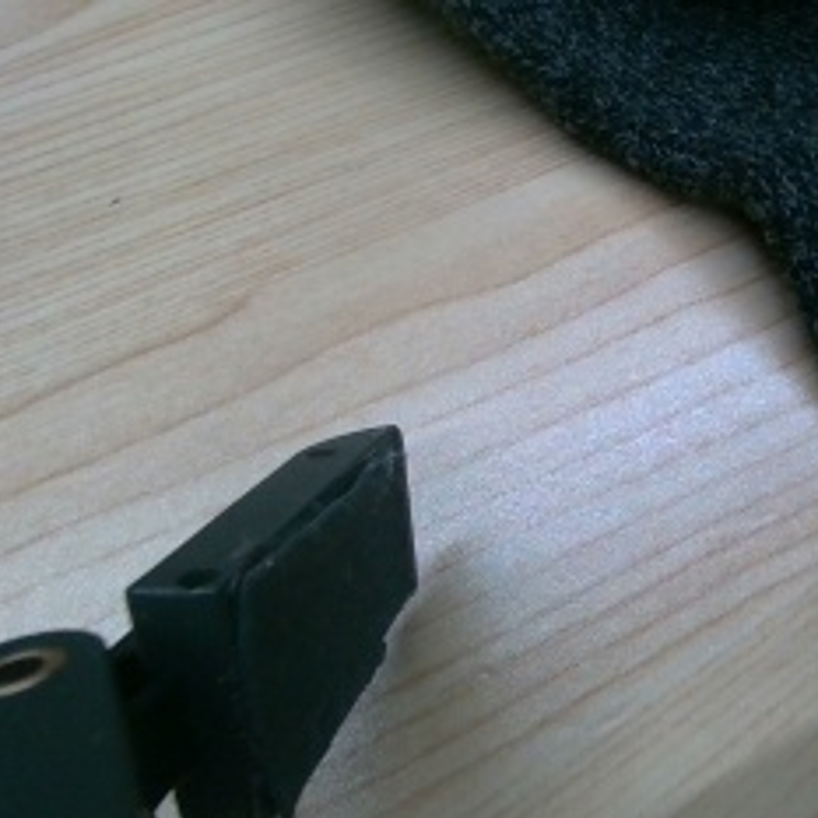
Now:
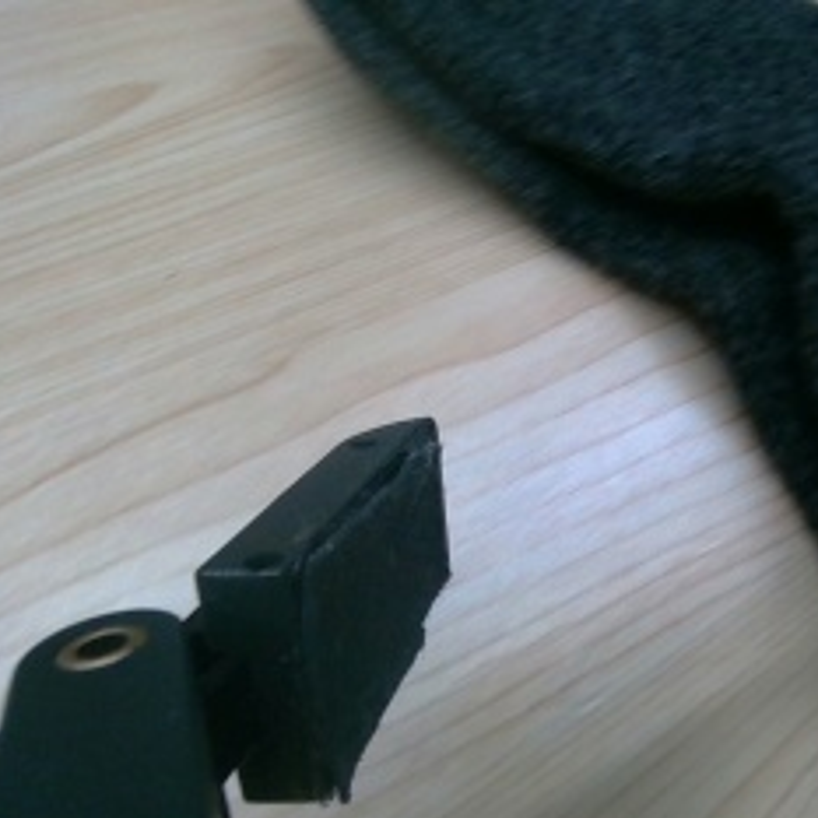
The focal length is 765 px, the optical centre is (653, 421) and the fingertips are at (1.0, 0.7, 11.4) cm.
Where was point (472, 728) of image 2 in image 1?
[464, 750]
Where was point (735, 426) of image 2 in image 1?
[796, 369]
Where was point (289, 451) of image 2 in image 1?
[248, 404]
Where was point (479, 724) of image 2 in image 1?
[473, 746]
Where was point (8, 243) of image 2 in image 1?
out of view
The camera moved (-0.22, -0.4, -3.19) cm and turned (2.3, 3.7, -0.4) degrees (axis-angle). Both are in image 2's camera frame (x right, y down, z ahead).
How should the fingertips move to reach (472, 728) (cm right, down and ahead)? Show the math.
In image 1: (464, 750)
Lens distortion: small
Corrected for the turn = (464, 750) rotated by (-2.3, -3.7, 0.4) degrees = (404, 792)
Shift in x = 404 − 472 = -68 px
Pixels from centre = 404 − 653 = -249 px
Depth = (focal length × move right − pixels from centre × move ahead) / shift = (765 × (-0.22) − (-249) × (-3.19)) / (-68) = (-168.3 − 794.31) / (-68) = -962.61 / (-68) = 14.2 cm
Right of the camera = (x − centre x) × depth / focal length = (472 − 653) × 14.2 / 765 = -3.4 cm
Down from the camera = (y − centre y) × depth / focal length = (728 − 421) × 14.2 / 765 = 5.7 cm
From the fingertips = (right, down, depth) − fingertips = (-3.4, 5.7, 14.2) − (1.0, 0.7, 11.4) = (-4.4, 5.0, 2.8) cm
Is that point where the fingertips would close? no
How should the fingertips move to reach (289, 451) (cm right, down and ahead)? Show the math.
In image 1: (248, 404)
Lens distortion: small
Corrected for the turn = (248, 404) rotated by (-2.3, -3.7, 0.4) degrees = (183, 432)
Shift in x = 183 − 289 = -106 px
Pixels from centre = 183 − 653 = -470 px
Depth = (focal length × move right − pixels from centre × move ahead) / shift = (765 × (-0.22) − (-470) × (-3.19)) / (-106) = (-168.3 − 1499.3) / (-106) = -1667.6 / (-106) = 15.7 cm
Right of the camera = (x − centre x) × depth / focal length = (289 − 653) × 15.7 / 765 = -7.5 cm
Down from the camera = (y − centre y) × depth / focal length = (451 − 421) × 15.7 / 765 = 0.6 cm
From the fingertips = (right, down, depth) − fingertips = (-7.5, 0.6, 15.7) − (1.0, 0.7, 11.4) = (-8.5, -0.1, 4.3) cm
Is that point where the fingertips would close? no
